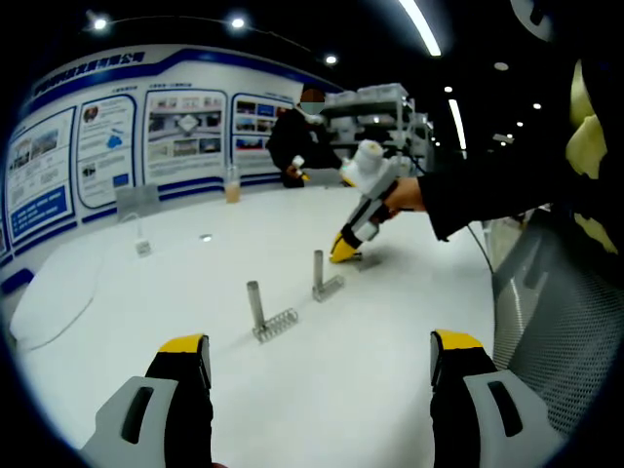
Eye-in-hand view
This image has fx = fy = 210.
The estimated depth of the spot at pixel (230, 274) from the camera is 31 cm.
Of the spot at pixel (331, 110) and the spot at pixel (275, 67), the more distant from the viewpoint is the spot at pixel (331, 110).
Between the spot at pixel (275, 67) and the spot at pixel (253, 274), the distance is 293 cm.
